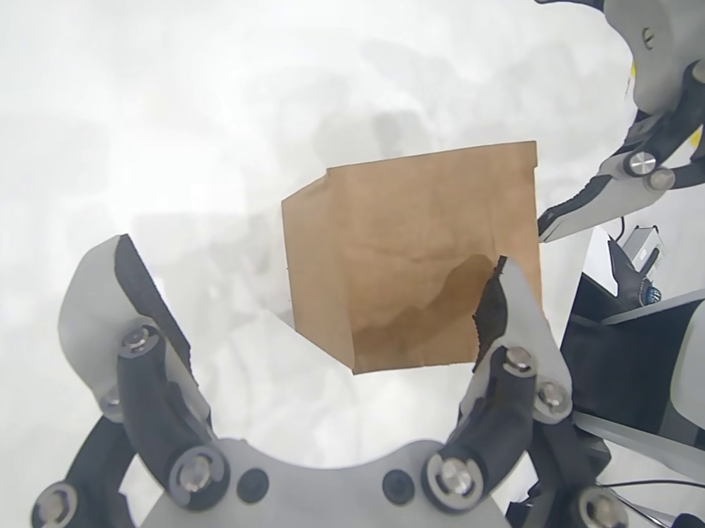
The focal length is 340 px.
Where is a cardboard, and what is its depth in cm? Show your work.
Pixel: (395, 247)
Endpoints: (406, 157), (428, 365)
Size in the image = √((428 − 406)² + (365 − 157)²) = 209 px
True size ≈ 7.9 cm
Depth = focal length × true size / size in the image = 340 × 7.9 / 209 = 12.9 cm
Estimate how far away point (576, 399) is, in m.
0.619
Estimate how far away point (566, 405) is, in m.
0.077
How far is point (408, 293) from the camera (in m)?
0.127
